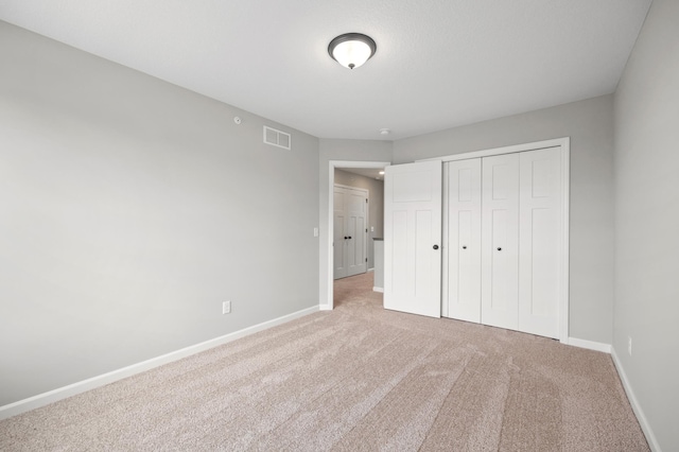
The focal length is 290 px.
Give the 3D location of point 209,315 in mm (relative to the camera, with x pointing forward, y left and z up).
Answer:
(2879, 1292, -891)

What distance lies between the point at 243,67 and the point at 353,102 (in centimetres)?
112

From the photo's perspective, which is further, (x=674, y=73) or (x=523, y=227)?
(x=523, y=227)

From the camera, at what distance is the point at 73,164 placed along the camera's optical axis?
2.07 meters

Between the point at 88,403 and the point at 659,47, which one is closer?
the point at 659,47

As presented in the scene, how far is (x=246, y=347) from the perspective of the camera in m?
2.87

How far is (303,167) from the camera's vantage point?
393 cm

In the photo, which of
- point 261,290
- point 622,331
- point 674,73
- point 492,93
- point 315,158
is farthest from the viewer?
point 315,158

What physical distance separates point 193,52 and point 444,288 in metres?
3.65

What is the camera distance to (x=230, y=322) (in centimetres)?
306

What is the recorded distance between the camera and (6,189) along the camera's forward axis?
1812 millimetres

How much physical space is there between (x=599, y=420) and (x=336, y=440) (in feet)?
5.33

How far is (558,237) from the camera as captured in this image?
9.96 ft

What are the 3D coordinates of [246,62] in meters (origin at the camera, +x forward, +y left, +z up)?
(2.26, 0.73, 1.28)

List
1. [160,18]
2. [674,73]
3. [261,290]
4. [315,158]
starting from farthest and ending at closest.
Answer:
[315,158] → [261,290] → [160,18] → [674,73]

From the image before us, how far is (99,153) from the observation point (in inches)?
86.0

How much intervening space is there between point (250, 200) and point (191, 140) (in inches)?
32.8

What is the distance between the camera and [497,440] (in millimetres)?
1612

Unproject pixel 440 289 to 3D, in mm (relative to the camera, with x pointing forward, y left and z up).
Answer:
(3812, -1334, -831)

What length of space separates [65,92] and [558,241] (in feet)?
14.7

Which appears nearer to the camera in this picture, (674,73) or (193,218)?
(674,73)

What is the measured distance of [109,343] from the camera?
224 cm

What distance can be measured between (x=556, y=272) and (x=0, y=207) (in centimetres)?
460
